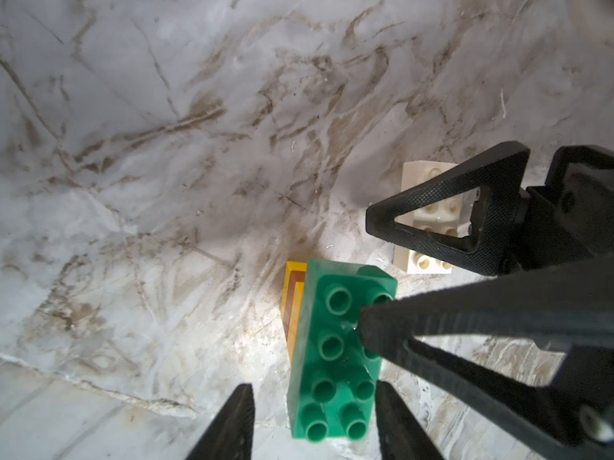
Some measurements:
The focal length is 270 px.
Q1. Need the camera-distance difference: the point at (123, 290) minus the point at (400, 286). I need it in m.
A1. -0.03 metres

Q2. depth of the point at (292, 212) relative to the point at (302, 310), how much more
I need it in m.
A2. 0.06 metres

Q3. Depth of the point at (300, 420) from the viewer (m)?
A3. 0.10 metres

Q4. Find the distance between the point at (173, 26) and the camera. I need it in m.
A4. 0.14 metres

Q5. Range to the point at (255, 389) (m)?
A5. 0.18 metres

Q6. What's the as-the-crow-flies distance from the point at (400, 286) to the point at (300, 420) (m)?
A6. 0.12 metres

